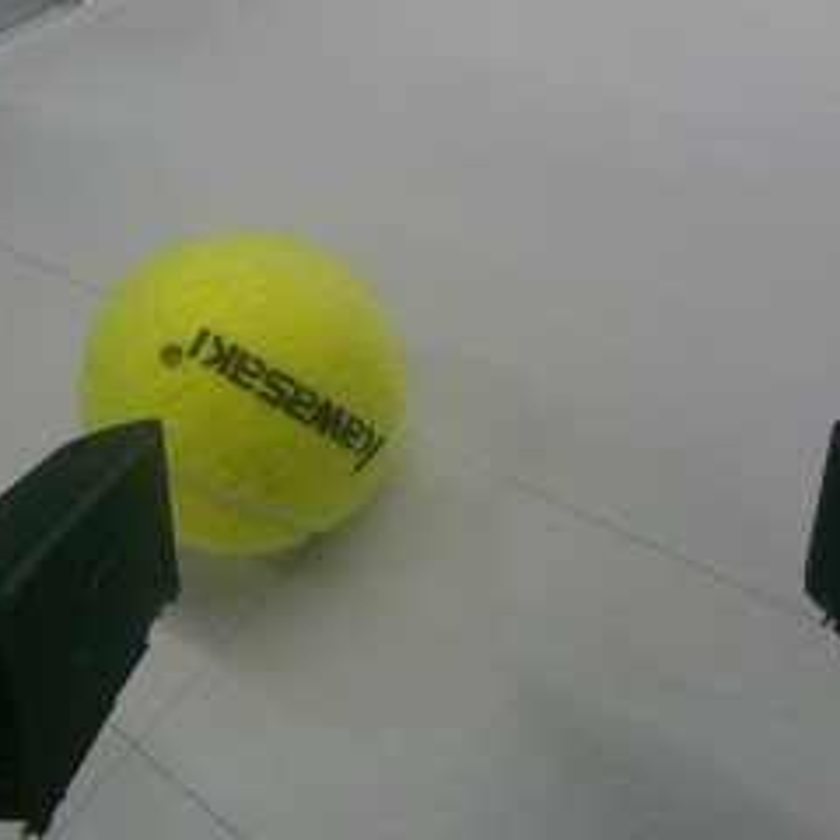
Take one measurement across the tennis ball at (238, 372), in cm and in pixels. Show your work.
Physical size ~ 6.3 cm
Endpoints: (149, 263), (353, 513)
Size in the image = sqrt((353 - 149)**2 + (513 - 263)**2) = 323 px
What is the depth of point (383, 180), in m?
0.277
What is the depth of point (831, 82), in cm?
28.7
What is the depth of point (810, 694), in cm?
14.0
